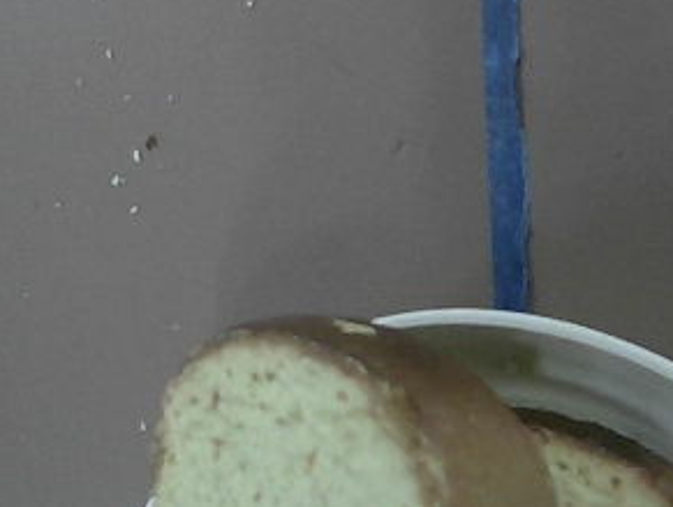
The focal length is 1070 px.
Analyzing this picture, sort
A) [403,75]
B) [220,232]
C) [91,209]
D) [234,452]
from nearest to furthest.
[234,452], [403,75], [220,232], [91,209]

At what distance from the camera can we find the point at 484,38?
0.254 metres

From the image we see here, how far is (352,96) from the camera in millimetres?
274

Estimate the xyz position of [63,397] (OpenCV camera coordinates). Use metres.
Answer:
(-0.081, 0.042, 0.327)

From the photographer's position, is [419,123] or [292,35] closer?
[419,123]

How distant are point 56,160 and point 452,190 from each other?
137mm

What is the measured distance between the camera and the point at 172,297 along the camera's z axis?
0.305m

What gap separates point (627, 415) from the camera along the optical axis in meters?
0.216

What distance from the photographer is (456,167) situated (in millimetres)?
257

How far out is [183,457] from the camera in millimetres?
178

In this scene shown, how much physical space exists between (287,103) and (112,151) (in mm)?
65

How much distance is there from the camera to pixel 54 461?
32.8 cm

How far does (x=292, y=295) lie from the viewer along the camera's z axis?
0.927 ft

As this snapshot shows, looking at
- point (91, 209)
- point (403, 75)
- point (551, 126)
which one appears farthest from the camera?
point (91, 209)

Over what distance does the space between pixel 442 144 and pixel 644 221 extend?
53mm

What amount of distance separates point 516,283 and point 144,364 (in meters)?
0.117

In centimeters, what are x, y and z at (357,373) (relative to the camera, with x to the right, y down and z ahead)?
(0.3, 1.7, 15.4)

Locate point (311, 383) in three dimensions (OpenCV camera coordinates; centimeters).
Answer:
(-0.4, 1.9, 15.9)

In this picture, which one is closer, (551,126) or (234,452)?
(234,452)

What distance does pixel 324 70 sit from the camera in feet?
0.915

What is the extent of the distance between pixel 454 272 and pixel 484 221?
14 mm

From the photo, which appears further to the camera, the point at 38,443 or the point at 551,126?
the point at 38,443

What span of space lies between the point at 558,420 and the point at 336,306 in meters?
0.073
